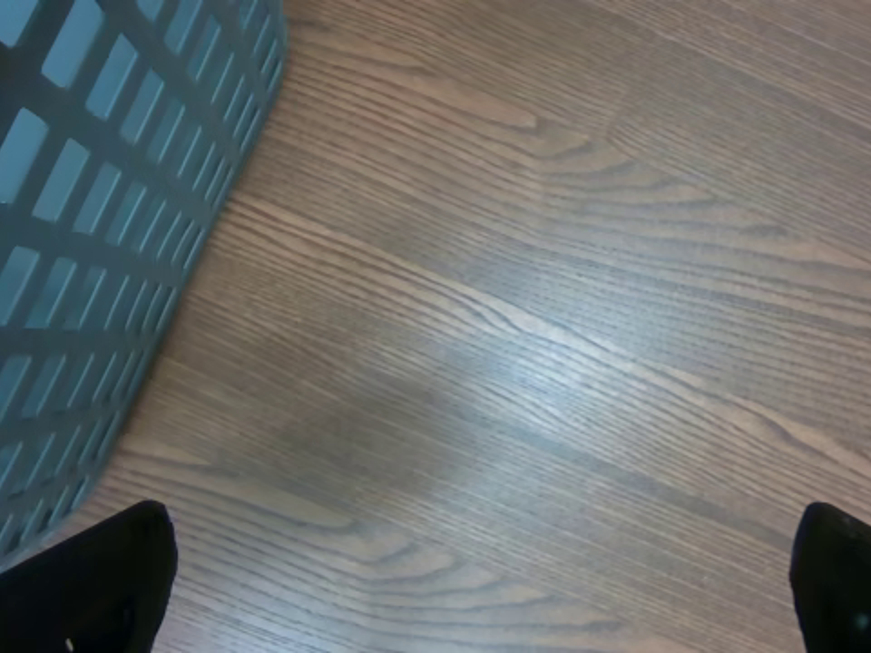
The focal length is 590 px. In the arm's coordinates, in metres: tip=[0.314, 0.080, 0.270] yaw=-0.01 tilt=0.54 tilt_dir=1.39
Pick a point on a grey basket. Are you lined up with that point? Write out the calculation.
Grey basket: at (78, 107)
Spot straight below the gripper: (427, 415)
Error right in the picture: about -0.111 m
Error up in the picture: about 0.105 m
Picture right, in the arm's axes = (cos(yaw), sin(yaw)) = (cos(-0.01), sin(-0.01)) = (1.000, -0.010)
Picture up, in the arm's axes = (-sin(yaw), cos(yaw)) = (0.010, 1.000)
Move = error right * picture right + error up * picture up = -0.111 * (1.000, -0.010) + 0.105 * (0.010, 1.000) = (-0.110, 0.106) m
New position = tip + move = (0.314, 0.080) + (-0.110, 0.106) = (0.204, 0.186) m
Length of the move = sqrt((-0.110)^2 + 0.106^2) = 0.153 m
Lined up (within 0.02 m)? 0.153 >= 0.02, so no
